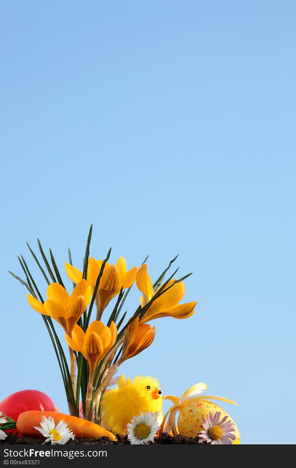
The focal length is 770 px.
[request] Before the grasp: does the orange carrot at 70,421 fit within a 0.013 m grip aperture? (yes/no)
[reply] No
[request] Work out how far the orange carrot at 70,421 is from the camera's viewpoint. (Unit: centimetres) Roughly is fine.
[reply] 56 cm from the camera.
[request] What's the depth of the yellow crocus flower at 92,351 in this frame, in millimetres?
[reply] Roughly 567 mm.
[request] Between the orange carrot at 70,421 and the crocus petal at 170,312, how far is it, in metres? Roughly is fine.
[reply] Close to 0.12 m.
